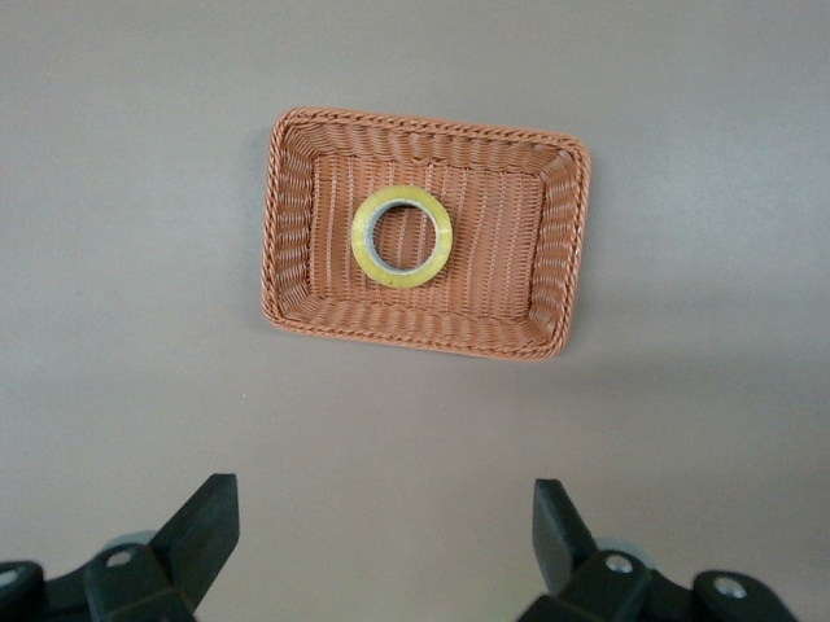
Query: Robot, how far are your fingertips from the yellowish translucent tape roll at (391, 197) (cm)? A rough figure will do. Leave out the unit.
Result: 43
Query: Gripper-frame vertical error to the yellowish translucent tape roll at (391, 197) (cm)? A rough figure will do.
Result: 16 up
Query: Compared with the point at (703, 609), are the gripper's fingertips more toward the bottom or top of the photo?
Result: top
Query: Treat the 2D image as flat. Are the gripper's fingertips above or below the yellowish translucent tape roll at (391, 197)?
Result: below
